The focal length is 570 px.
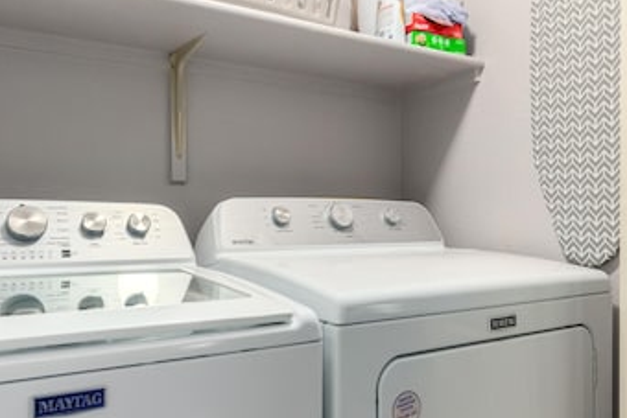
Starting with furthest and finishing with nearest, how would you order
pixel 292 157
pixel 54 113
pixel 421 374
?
pixel 292 157, pixel 54 113, pixel 421 374

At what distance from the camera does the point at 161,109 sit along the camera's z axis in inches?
67.6

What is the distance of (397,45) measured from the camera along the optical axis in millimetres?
1646

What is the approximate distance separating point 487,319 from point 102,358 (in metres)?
0.72

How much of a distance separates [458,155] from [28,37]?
133cm

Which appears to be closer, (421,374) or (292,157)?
(421,374)

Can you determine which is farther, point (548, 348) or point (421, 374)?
point (548, 348)

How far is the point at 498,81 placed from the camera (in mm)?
1800

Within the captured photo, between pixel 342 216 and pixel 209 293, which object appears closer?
pixel 209 293

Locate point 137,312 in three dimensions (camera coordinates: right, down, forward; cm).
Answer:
(-27, 16, 86)

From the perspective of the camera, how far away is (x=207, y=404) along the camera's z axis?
0.82 metres

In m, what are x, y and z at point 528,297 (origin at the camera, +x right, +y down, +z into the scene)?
(0.45, 0.19, 1.18)

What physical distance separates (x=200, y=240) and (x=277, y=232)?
22 cm

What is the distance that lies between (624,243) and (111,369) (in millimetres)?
1016

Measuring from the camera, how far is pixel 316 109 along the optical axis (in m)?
1.99

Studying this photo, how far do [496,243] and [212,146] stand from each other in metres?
0.94

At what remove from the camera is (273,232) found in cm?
158

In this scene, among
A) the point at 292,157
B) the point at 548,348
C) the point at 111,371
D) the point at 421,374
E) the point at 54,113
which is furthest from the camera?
the point at 292,157

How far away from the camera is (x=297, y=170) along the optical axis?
1.95 meters

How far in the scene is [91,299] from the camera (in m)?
1.00

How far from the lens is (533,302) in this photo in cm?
119

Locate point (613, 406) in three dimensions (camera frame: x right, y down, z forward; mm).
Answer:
(767, 506, 1419)

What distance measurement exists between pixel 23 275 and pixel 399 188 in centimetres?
140
